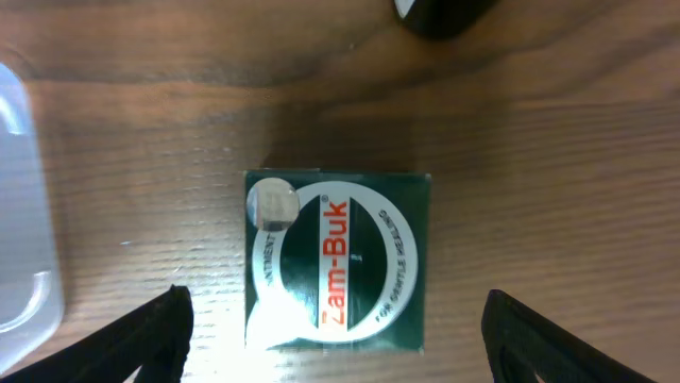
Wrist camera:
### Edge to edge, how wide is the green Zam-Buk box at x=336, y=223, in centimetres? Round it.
6

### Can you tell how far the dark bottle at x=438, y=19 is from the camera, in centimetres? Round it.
13

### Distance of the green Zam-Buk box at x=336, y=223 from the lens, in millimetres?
114

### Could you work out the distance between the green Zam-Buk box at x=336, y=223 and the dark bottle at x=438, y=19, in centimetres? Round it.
9

